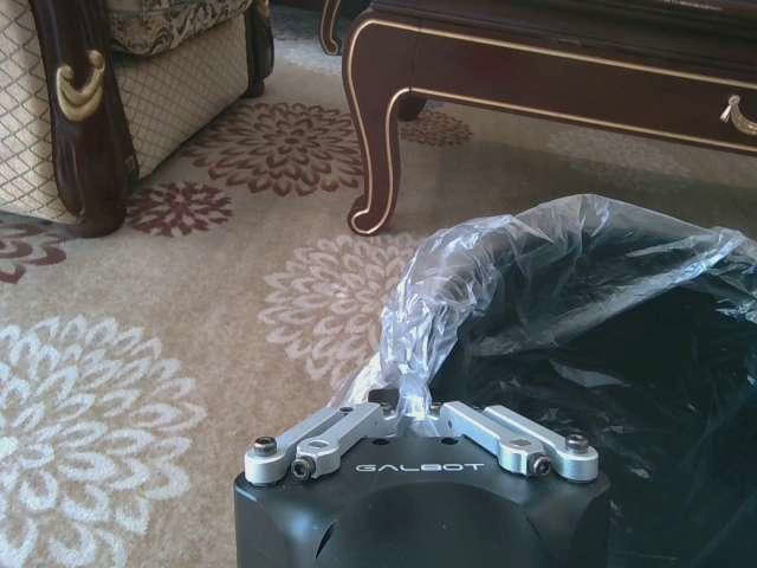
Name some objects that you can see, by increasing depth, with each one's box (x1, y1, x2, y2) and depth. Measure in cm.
1. dark wooden table: [343, 0, 757, 234]; 71.7 cm
2. beige upholstered armchair: [0, 0, 273, 235]; 75.5 cm

